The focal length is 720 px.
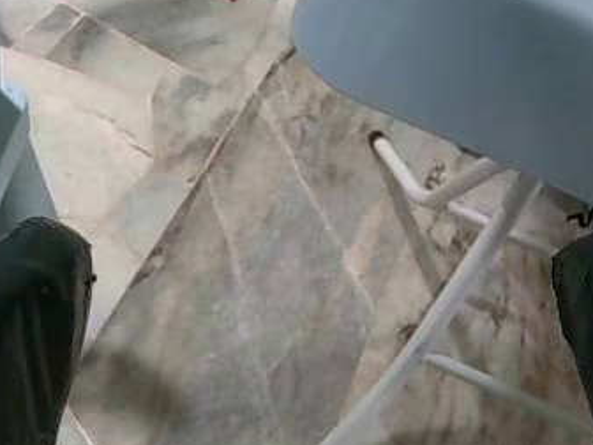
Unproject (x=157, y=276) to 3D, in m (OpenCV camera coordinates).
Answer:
(-0.178, 0.069, 0.920)

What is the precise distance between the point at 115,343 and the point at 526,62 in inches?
30.44

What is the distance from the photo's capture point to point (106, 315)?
0.874 meters

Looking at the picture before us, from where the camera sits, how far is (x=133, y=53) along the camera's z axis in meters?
1.119

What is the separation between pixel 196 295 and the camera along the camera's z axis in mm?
919

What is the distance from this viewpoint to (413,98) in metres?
0.171

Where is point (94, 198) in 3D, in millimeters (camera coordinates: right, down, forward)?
(-272, -32, 956)

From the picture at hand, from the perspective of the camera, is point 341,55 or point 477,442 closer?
point 341,55

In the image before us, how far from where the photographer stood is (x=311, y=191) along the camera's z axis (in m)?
1.063

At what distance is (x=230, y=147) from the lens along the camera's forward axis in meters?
1.067

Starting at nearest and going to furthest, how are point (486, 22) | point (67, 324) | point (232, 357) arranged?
1. point (67, 324)
2. point (486, 22)
3. point (232, 357)

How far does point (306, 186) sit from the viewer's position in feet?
3.495

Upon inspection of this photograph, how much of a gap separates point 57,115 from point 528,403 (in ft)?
2.375

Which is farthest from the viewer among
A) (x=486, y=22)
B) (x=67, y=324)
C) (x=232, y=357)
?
(x=232, y=357)

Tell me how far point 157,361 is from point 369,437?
27.2 cm

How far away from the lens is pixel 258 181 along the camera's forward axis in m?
1.047

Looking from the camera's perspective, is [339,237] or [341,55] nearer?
[341,55]

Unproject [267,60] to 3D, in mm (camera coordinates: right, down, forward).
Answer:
(-49, -270, 1193)

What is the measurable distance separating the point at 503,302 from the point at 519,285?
0.147 feet

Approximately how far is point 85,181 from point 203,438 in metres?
0.381

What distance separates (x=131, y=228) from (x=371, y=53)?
819 millimetres

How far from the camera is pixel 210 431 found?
0.834m

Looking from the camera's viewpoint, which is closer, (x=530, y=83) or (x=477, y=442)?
(x=530, y=83)
